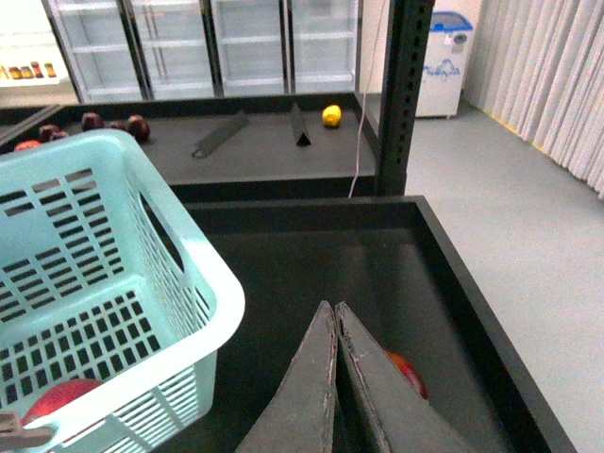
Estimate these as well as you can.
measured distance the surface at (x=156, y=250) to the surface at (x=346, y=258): 46.3 cm
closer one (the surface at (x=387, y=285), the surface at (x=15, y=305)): The surface at (x=15, y=305)
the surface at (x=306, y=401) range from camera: 6.5 cm
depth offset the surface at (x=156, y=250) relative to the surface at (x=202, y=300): 8.2 cm
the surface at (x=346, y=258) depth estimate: 76.3 cm
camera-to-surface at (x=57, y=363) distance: 40.5 cm
